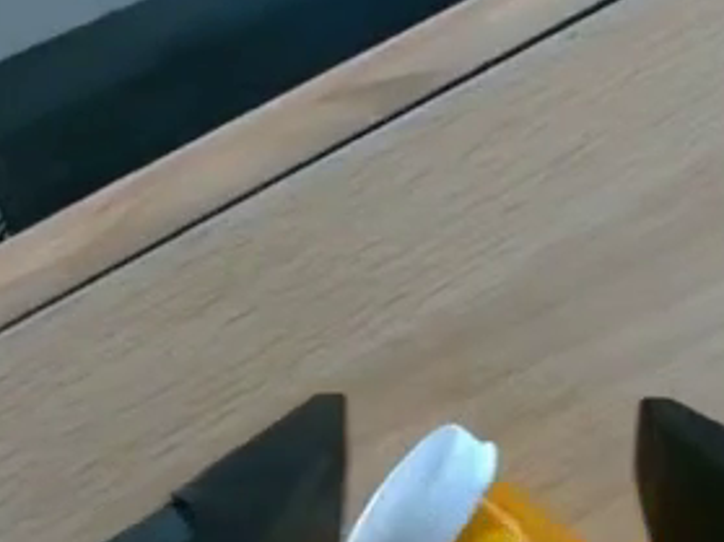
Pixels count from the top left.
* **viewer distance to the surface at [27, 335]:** 13.1 cm
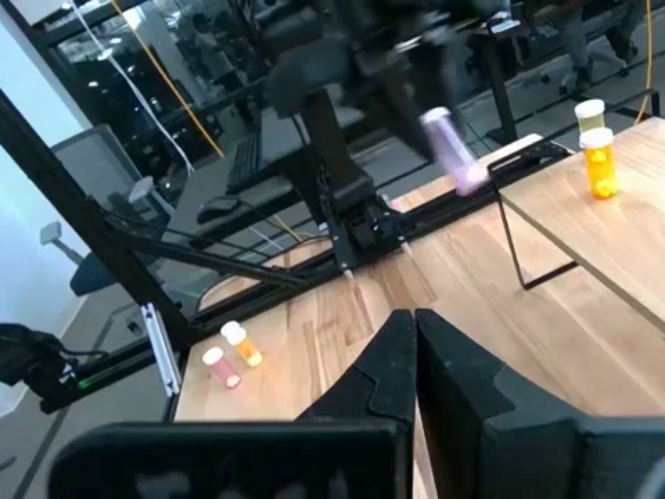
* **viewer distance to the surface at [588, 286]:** 51.4 cm
